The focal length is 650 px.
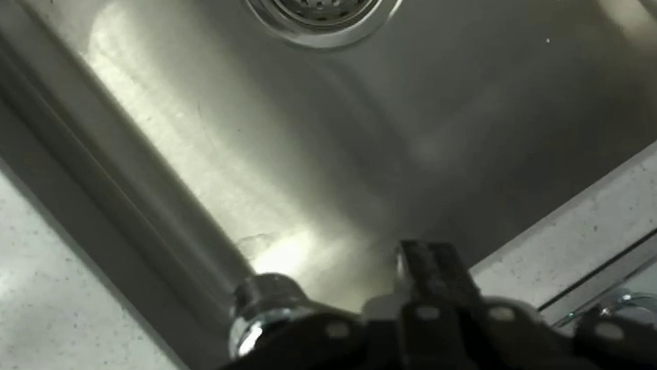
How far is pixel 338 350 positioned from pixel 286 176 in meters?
0.338

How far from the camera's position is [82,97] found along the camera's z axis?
396mm

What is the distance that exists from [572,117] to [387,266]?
16.5 cm

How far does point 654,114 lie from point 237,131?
9.96 inches

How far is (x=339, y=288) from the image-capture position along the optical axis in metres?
0.469

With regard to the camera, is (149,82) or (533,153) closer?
(149,82)

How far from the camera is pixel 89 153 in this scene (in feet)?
1.293

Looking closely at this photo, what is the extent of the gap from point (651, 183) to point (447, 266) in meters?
0.218

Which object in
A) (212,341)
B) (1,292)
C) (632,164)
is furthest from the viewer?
(212,341)

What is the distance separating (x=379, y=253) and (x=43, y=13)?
26.9 centimetres

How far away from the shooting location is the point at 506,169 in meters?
0.461

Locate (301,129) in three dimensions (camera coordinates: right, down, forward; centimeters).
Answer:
(-1.9, -3.8, 44.6)

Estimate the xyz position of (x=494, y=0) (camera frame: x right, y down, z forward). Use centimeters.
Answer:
(11.1, -12.4, 44.7)

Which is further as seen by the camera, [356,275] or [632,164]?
[356,275]

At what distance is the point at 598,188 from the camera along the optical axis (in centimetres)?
32.5

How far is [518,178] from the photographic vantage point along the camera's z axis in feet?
1.484

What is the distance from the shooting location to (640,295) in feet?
1.103

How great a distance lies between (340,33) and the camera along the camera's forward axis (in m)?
0.441

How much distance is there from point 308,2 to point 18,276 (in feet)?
0.862

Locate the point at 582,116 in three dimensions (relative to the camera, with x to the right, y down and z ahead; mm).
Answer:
(175, -47, 459)

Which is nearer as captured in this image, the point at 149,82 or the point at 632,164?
the point at 632,164

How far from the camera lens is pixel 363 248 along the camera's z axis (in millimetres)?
466

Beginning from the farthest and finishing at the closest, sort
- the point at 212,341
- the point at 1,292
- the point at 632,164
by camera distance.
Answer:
the point at 212,341
the point at 632,164
the point at 1,292
